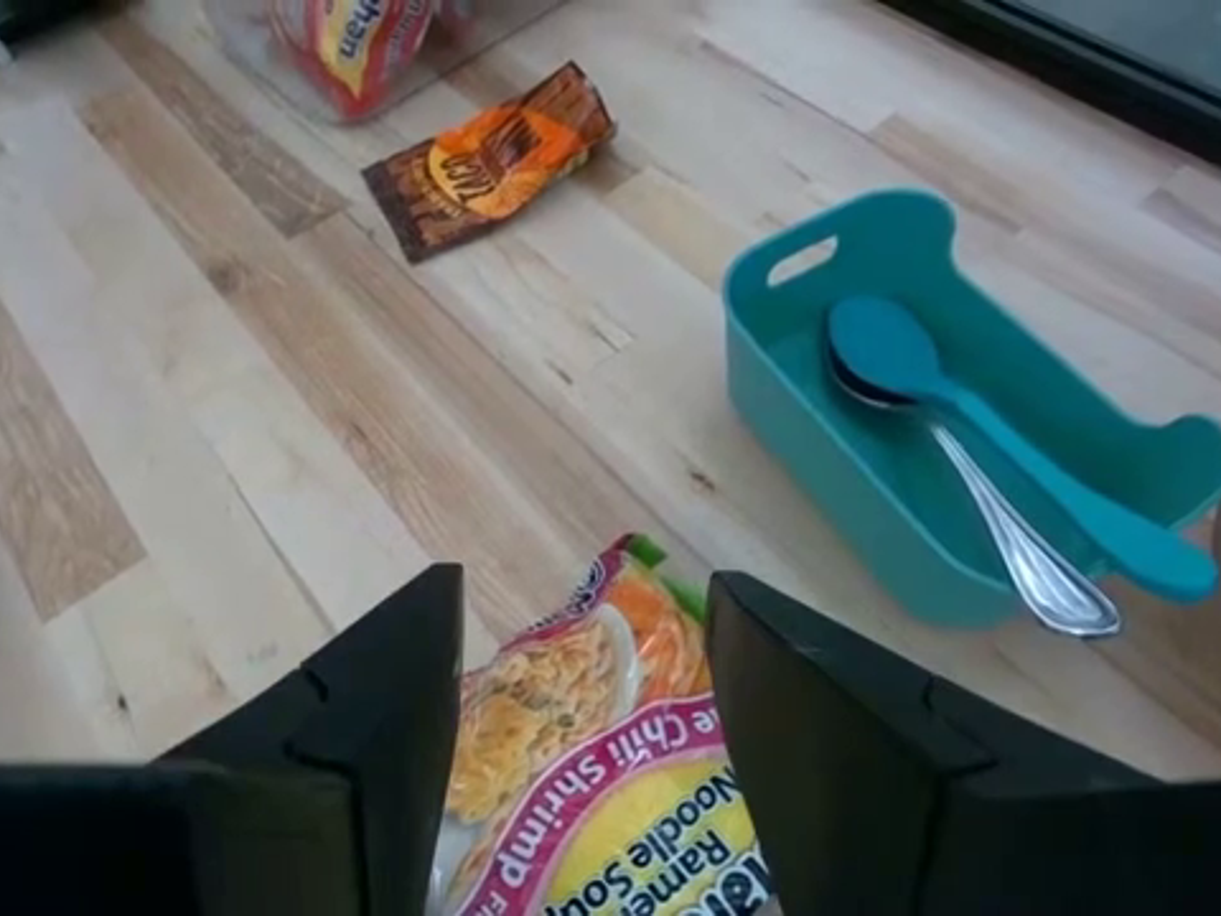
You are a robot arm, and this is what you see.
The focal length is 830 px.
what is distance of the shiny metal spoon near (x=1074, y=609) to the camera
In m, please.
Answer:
The camera is 0.220m from the shiny metal spoon near (x=1074, y=609).
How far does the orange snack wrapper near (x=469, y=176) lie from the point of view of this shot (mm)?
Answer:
Close to 424mm.
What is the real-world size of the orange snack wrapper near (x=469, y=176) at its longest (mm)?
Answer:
I'd put the orange snack wrapper near (x=469, y=176) at 119mm.
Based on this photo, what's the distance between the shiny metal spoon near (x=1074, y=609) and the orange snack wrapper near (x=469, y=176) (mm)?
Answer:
Somewhere around 325mm.
